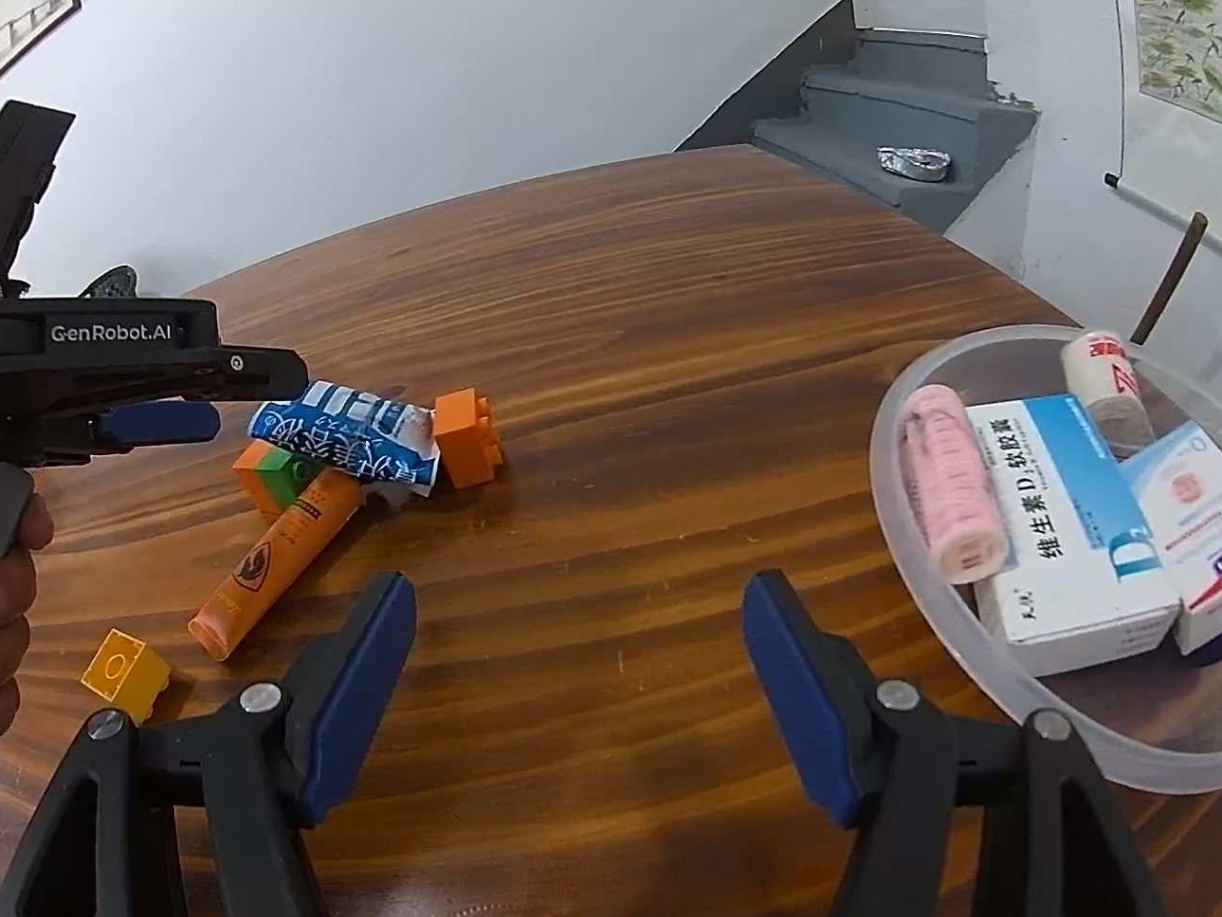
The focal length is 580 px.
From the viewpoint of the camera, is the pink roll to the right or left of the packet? right
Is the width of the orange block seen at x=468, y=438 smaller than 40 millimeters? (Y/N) Y
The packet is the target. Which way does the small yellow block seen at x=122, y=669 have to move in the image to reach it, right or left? right
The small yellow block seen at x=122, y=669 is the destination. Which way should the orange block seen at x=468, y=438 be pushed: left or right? left
